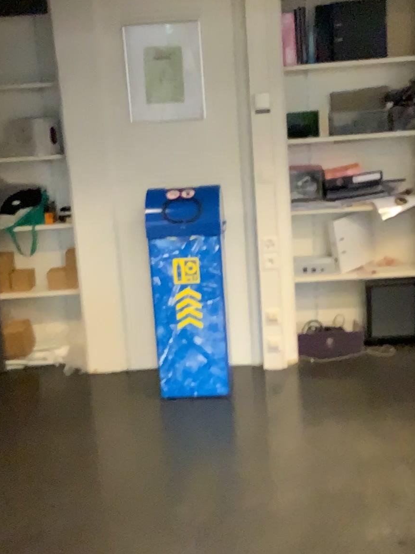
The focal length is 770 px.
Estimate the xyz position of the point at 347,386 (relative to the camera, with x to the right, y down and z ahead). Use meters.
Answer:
(0.74, 0.57, 4.07)

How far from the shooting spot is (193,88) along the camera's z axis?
4124 mm

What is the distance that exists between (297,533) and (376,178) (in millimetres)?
2325

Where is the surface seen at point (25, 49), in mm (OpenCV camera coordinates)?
(-1061, -1325, 4429)

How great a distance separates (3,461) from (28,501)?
1.37 ft

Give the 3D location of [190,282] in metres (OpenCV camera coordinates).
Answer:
(-0.09, 0.03, 3.85)

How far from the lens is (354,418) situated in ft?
11.9

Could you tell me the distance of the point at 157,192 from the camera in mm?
3880

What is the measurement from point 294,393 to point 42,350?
166 cm

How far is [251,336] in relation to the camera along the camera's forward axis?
432 centimetres

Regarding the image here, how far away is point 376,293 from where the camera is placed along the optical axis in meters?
4.57

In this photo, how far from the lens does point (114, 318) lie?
14.5 ft

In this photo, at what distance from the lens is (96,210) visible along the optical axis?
4.29m

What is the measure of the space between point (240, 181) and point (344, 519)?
2022 mm

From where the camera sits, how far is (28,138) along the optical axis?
4503 mm

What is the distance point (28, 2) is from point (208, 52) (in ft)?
3.18

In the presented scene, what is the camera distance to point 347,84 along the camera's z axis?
4.35 m
